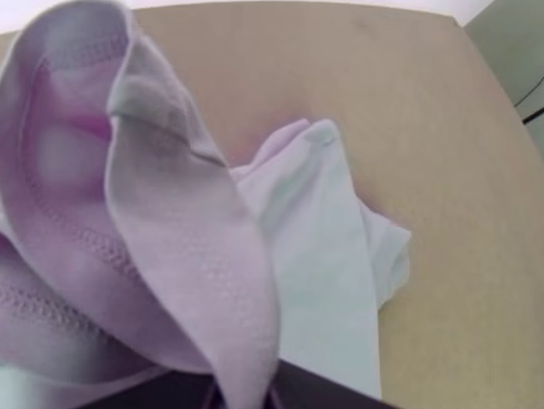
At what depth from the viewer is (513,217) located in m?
0.519

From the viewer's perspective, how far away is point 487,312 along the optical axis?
1.378 feet

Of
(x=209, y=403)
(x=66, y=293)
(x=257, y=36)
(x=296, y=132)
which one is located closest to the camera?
(x=209, y=403)

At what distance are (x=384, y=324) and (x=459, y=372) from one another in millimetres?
111

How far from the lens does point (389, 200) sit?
1.316 ft

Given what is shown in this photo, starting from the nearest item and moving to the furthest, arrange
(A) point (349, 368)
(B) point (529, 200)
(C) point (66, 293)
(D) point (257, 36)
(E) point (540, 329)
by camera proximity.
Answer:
(C) point (66, 293) → (A) point (349, 368) → (D) point (257, 36) → (E) point (540, 329) → (B) point (529, 200)

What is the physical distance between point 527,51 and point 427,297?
1.335m

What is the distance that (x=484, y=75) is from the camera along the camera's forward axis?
650mm

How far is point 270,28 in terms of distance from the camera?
0.421 meters

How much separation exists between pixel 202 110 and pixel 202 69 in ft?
0.149

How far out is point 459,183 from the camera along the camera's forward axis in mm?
475

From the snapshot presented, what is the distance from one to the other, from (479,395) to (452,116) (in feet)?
1.139

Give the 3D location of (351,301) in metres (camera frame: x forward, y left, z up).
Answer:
(0.328, -0.063, -0.075)

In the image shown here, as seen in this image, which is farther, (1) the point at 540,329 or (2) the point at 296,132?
(1) the point at 540,329

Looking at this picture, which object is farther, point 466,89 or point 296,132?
point 466,89

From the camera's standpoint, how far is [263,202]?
31.4 centimetres

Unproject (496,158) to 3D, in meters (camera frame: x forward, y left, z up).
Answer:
(0.551, -0.318, 0.071)

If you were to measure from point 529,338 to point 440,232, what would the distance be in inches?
7.98

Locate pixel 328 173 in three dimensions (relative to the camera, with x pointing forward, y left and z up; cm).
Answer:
(35.6, -4.6, 2.6)

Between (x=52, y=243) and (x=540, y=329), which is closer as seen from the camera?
(x=52, y=243)

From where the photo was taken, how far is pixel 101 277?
0.324 feet

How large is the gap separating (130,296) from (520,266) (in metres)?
0.534

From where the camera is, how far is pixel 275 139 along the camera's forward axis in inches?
14.02
